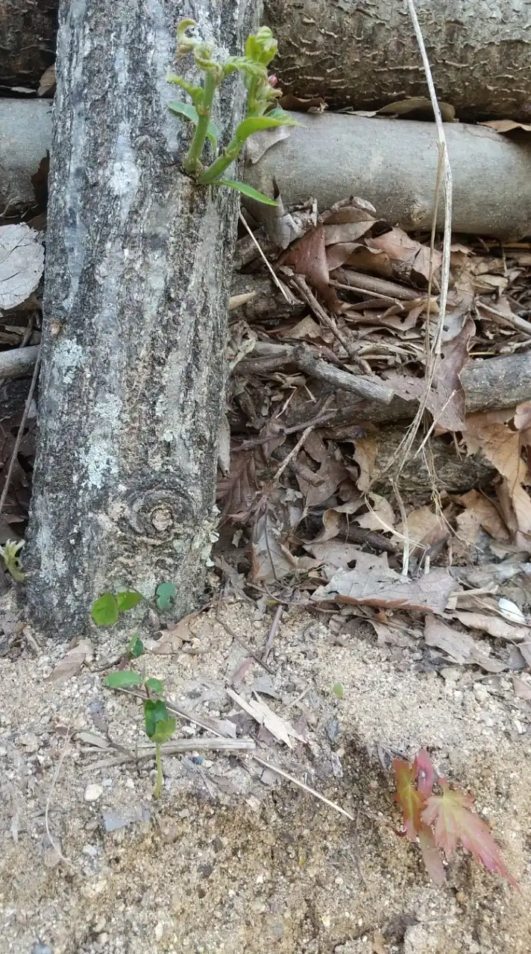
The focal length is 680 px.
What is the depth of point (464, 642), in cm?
47.5
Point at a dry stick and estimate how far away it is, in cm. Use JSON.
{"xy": [254, 756], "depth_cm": 38.8}
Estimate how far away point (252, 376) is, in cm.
51.8
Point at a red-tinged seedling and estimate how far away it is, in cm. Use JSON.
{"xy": [442, 818], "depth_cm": 36.3}
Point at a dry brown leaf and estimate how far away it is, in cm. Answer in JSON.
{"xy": [388, 589], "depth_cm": 48.8}
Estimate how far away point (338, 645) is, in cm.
46.2
